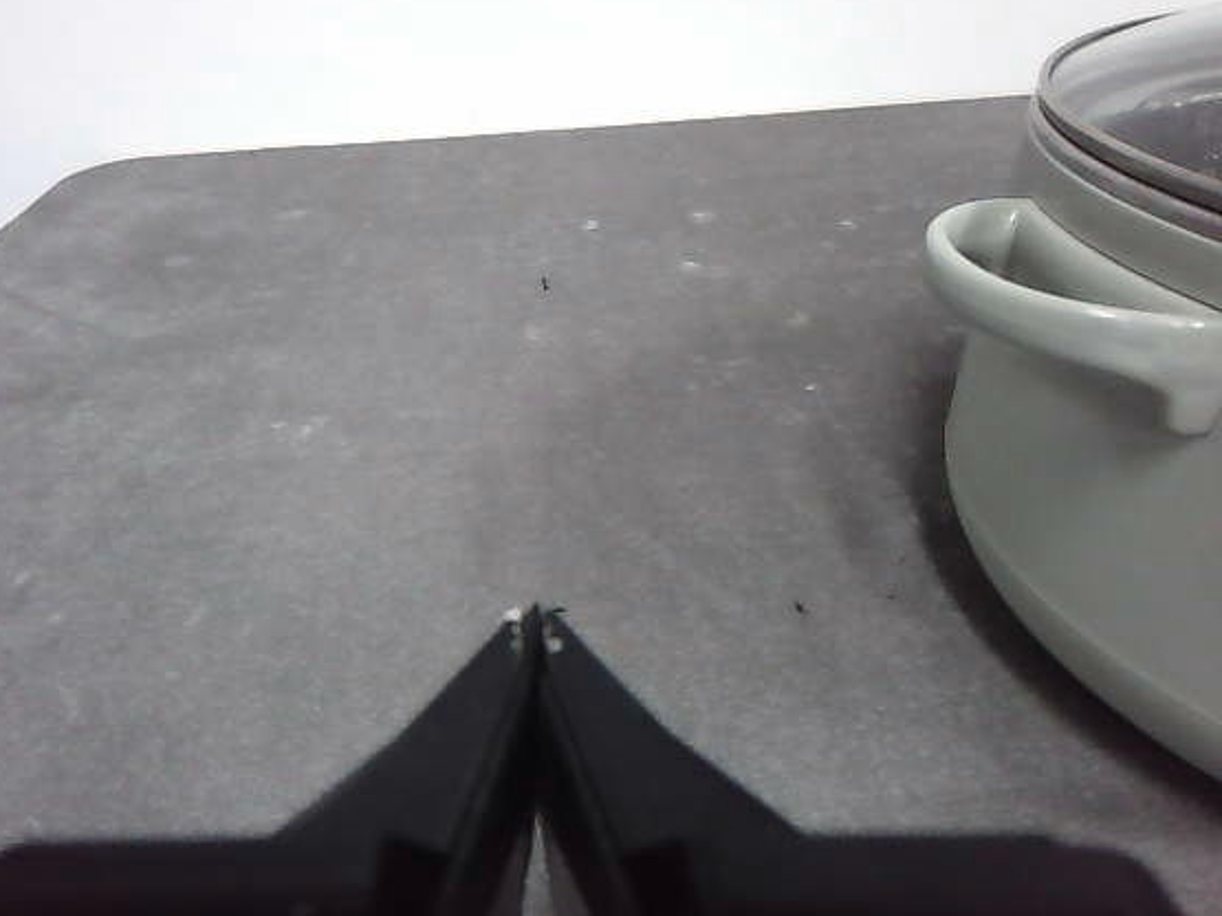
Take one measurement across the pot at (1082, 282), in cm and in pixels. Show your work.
True span ~ 17.7 cm
Edges: (1074, 42), (1074, 670)
Span in the image = 670 - 42 = 628 px
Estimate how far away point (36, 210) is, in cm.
67.1
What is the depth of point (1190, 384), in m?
0.19
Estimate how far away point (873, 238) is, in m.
0.53
